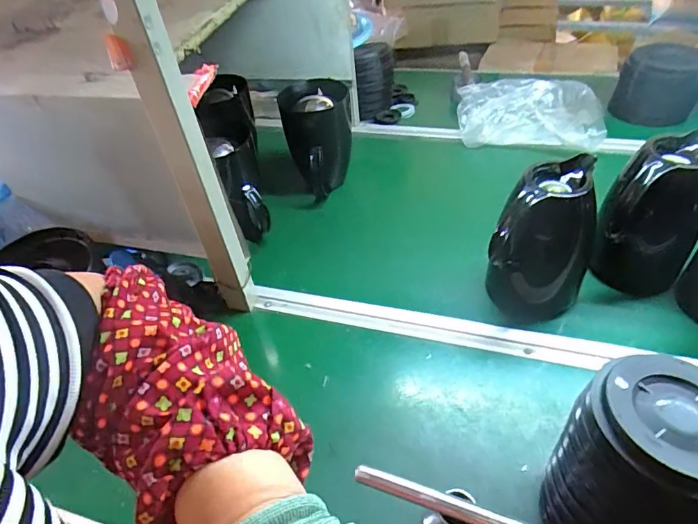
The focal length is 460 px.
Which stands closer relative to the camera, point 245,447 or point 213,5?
point 245,447

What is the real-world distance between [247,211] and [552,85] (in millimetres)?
759

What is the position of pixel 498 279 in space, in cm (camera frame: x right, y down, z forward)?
(22.1, 2.6, 68.7)

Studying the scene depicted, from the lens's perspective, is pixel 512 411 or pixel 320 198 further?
pixel 320 198

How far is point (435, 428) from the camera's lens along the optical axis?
0.555 metres

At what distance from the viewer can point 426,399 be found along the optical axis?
1.915ft

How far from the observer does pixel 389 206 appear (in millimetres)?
1047

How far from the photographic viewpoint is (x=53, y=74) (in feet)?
2.072

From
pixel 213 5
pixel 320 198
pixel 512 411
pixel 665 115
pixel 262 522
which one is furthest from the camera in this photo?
pixel 665 115

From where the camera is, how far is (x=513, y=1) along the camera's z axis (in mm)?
1835

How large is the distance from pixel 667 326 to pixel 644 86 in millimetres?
622

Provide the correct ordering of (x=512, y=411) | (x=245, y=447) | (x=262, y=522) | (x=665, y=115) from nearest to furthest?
1. (x=262, y=522)
2. (x=245, y=447)
3. (x=512, y=411)
4. (x=665, y=115)

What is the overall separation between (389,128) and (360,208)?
21.1 centimetres

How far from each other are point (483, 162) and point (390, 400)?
2.067 ft

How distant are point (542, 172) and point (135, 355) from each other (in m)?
0.516

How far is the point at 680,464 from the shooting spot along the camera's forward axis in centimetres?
33.2

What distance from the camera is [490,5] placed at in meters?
1.549

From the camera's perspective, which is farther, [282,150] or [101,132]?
[282,150]

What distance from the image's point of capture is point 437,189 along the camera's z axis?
104.9 centimetres

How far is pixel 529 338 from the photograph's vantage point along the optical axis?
634 mm

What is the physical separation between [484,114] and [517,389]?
616mm

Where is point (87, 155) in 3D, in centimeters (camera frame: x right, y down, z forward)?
(-36.8, -15.0, 65.2)

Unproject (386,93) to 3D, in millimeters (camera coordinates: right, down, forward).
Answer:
(93, -418, 1152)
